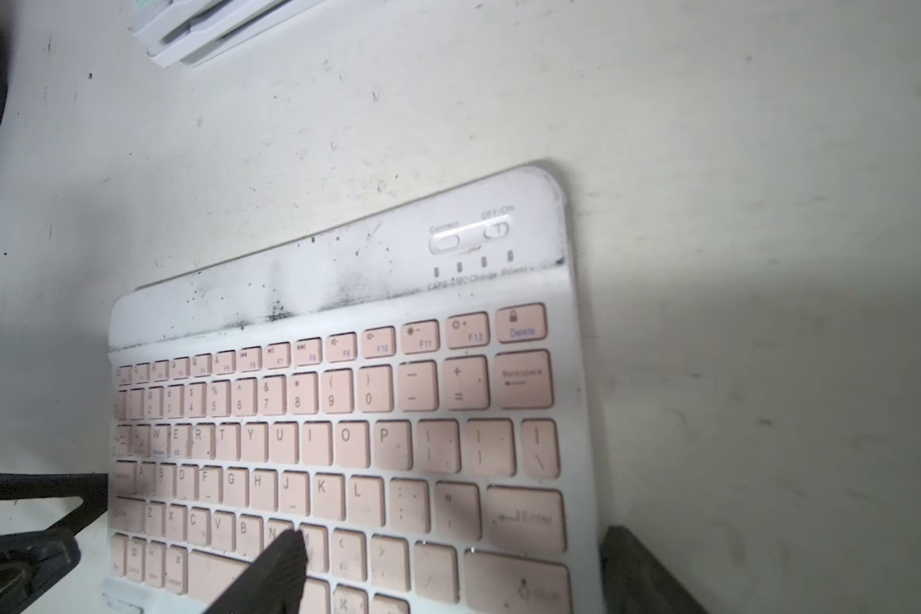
jaw alignment to the keys near [315, 611] (mm; use signs: + is right and down): [-47, 50]
gripper advance to level with the keys near [315, 611] (mm): 14
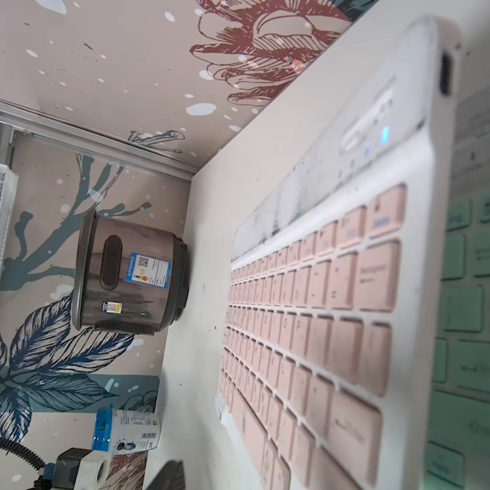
jaw alignment to the mint-green keypad near [475, 313] (mm; positive means right and down): [67, -33]
gripper advance to level with the mint-green keypad near [475, 313] (mm): 31
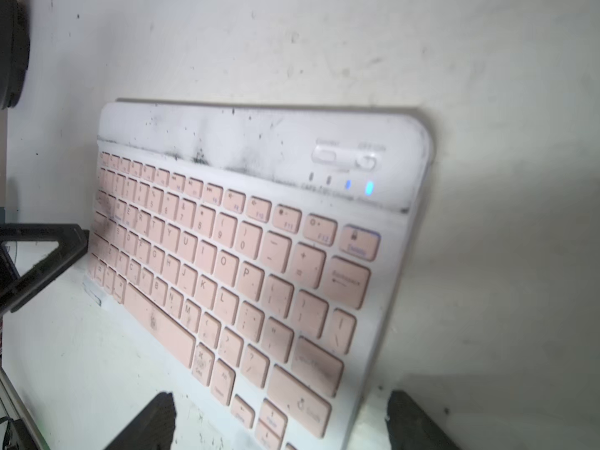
jaw alignment to the slider switch near [366, 162] (mm; use signs: + is right and down): [30, -68]
gripper advance to level with the lit blue lamps near [369, 187] (mm): 38
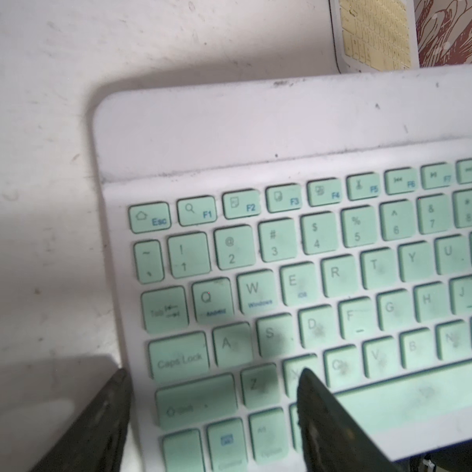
jaw alignment to the mint keypad near [366, 266] (mm; count right and down as positive): [60, -31]
gripper advance to level with the mint keypad near [366, 266] (mm): 23
